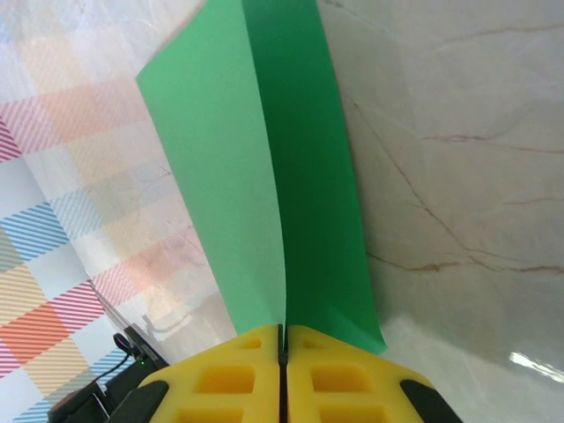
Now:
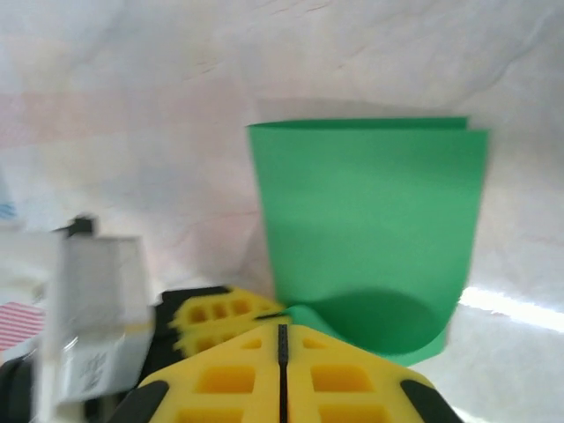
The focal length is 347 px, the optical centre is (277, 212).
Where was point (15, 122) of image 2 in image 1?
[18, 123]
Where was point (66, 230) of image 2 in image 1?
moved
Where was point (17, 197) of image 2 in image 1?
[47, 195]
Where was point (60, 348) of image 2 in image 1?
out of view
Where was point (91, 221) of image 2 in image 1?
moved
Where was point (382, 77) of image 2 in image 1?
out of view
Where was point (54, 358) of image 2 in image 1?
out of view
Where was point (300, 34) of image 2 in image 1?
out of view
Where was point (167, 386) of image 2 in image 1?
on the gripper
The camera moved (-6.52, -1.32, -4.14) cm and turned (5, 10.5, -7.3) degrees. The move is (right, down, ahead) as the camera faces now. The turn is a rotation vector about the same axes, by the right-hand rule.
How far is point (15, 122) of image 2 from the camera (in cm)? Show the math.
Match in image 1: (18, 123)
Lens distortion: small
Corrected for the turn = (18, 123) rotated by (-5, -10.5, 7.3) degrees = (-74, 101)
Shift in x = -74 − 15 = -89 px
Pixels from centre = -74 − 277 = -351 px
Depth = (focal length × move right − pixels from centre × move ahead) ÷ shift = (347 × (-6.52) − (-351) × (-4.14)) ÷ (-89) = (-2262.44 − 1453.14) ÷ (-89) = -3715.58 ÷ (-89) = 41.7 cm
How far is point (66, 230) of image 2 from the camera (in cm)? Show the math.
Match in image 1: it moved, so can't triangulate
Estimated depth ≈ 11.7 cm
